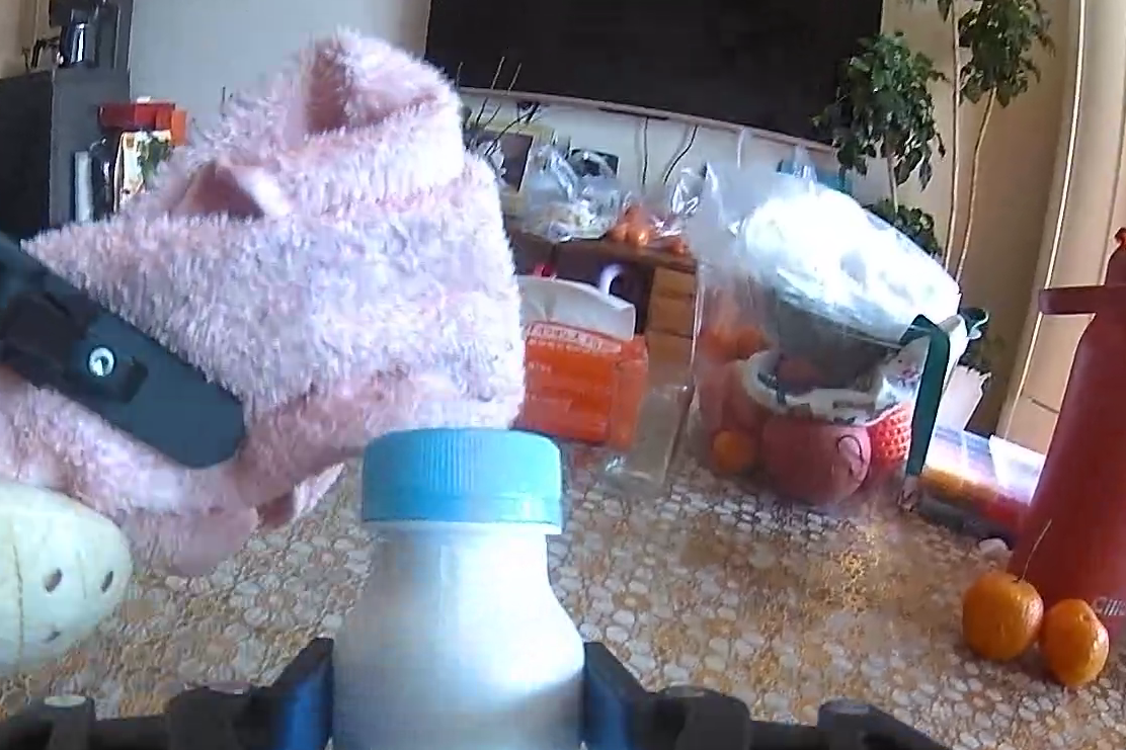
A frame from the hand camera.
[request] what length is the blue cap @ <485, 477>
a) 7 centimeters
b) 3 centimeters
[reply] b) 3 centimeters
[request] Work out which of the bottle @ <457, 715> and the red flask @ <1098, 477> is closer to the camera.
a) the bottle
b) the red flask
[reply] a) the bottle
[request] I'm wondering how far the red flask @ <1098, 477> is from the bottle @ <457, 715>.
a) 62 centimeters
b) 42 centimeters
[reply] b) 42 centimeters
